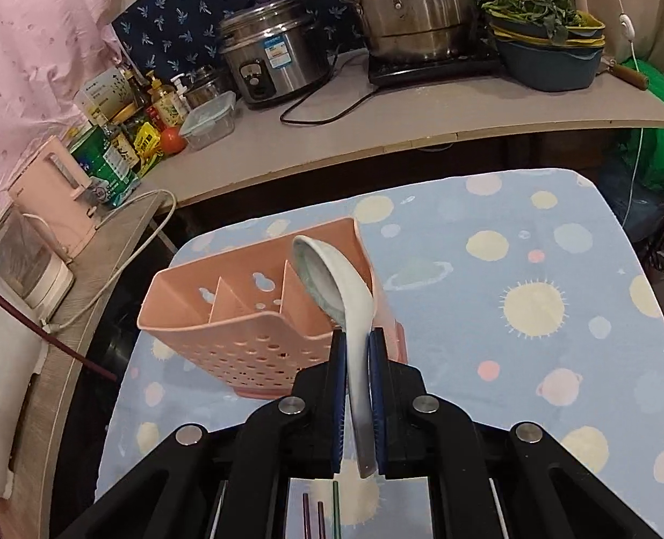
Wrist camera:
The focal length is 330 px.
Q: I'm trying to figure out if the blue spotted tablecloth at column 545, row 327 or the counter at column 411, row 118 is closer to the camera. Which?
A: the blue spotted tablecloth
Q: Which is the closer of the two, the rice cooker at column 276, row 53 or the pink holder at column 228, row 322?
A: the pink holder
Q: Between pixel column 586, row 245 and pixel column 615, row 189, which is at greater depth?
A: pixel column 615, row 189
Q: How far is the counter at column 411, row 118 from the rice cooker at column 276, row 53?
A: 37.4 centimetres
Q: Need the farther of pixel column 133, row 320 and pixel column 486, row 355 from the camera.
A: pixel column 133, row 320
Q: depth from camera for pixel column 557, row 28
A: 32.6 centimetres
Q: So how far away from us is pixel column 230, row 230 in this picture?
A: 53.7 centimetres
